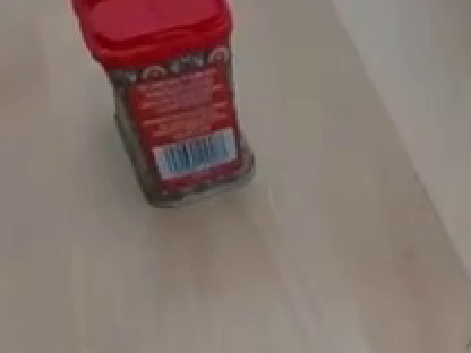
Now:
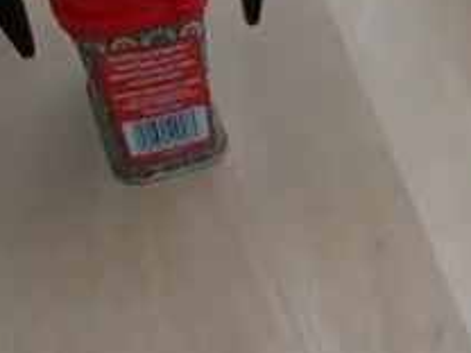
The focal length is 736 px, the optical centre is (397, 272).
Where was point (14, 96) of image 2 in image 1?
[49, 126]
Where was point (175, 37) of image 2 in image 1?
[203, 63]
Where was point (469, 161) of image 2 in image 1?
out of view
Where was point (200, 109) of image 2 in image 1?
[228, 132]
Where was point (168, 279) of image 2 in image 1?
[203, 298]
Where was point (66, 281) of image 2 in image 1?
[104, 304]
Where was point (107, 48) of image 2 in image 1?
[138, 77]
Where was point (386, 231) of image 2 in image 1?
[413, 244]
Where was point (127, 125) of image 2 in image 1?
[158, 150]
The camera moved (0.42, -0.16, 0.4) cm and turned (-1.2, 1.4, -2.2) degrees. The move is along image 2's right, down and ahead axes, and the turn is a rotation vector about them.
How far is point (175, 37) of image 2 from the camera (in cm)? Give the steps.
In image 1: (203, 63)
Lens distortion: small
With the camera's turn undone = (203, 63) rotated by (1.2, -1.4, 2.2) degrees = (191, 37)
Parallax in x = 191 - 175 = 16 px
Pixels from centre = 191 - 397 = -206 px
Depth = (focal length * move right - pixels from centre * move ahead) / parallax = (736 * 0.42 - (-206) * 0.4) / 16 = (309.12 - (-82.4)) / 16 = 391.52 / 16 = 24.5 cm
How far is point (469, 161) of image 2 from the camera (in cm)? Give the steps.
In image 1: out of view, so can't triangulate
Estimated depth ~ 31.5 cm
